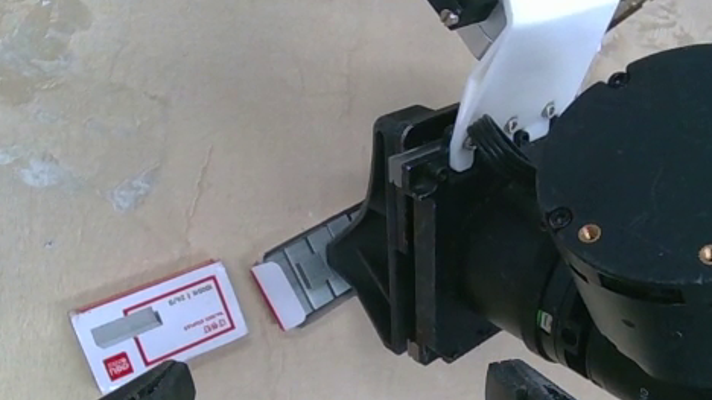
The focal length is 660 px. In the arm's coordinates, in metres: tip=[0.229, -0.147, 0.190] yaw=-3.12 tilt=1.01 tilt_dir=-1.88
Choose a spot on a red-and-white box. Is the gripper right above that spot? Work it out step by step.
Red-and-white box: pixel (163, 323)
Where the gripper would land: (187, 352)
Error right in the image ≈ -0.014 m
Error up in the image ≈ 0.013 m
Image right, in the arm's axes = (cos(yaw), sin(yaw)) = (cos(-3.12), sin(-3.12)) = (-1.000, -0.022)
Image up, in the arm's axes = (-sin(yaw), cos(yaw)) = (0.022, -1.000)
Move = error right × image right + error up × image up = -0.014 × (-1.000, -0.022) + 0.013 × (0.022, -1.000) = (0.014, -0.013) m
New position = tip + move = (0.229, -0.147) + (0.014, -0.013) = (0.243, -0.160) m
Length of the move = √(0.014² + (-0.013)²) = 0.019 m
Lined up (within 0.02 m)? 0.019 < 0.02, so yes
